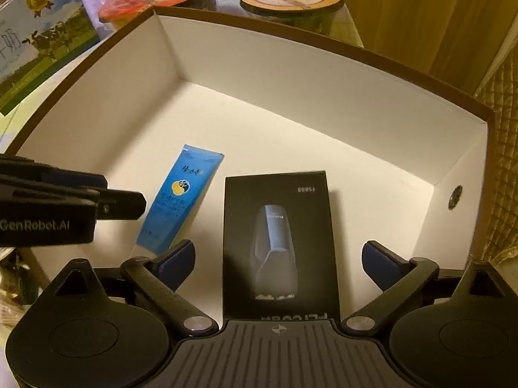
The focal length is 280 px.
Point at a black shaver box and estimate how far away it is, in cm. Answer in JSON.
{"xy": [280, 274], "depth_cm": 17.9}
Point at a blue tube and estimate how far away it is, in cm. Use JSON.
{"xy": [196, 165], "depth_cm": 26.8}
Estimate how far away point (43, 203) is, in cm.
8.1
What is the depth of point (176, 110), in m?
0.313
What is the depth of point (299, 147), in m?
0.278
